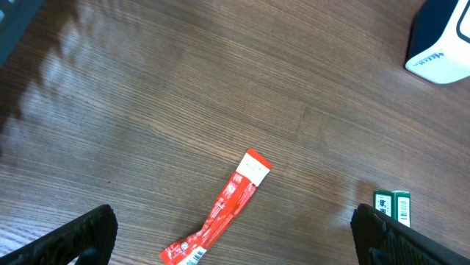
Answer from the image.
Left/right offset of the red packet with respect to the end effector, in metres? Number only. Positive means left.
+0.051
Give me the depth of the red packet. Measure in metres. Number only.
0.238
What's the image-vertical offset of the red packet from the gripper's line in the wrist camera, in metres? Number only. Positive means up.
-0.140
